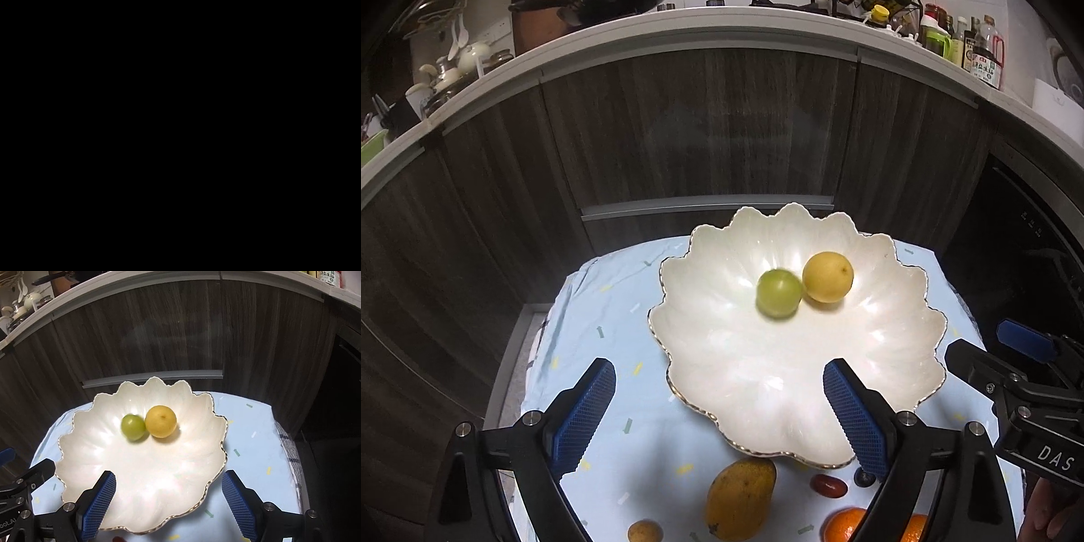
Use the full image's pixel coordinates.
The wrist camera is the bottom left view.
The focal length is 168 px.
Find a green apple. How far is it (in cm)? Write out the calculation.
Location: (134, 427)
Endpoints: (130, 414), (136, 441)
Size in the image = sqrt((136 - 130)**2 + (441 - 414)**2) = 28 px
True size ~ 5.1 cm
Depth = focal length * true size / size in the image = 168 * 5.1 / 28 = 30.6 cm
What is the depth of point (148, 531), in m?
0.15
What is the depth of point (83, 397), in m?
0.72
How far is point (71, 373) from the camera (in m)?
0.62
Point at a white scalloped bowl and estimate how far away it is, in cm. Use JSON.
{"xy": [139, 484], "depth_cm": 25.7}
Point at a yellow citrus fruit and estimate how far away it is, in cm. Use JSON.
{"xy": [161, 421], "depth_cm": 27.1}
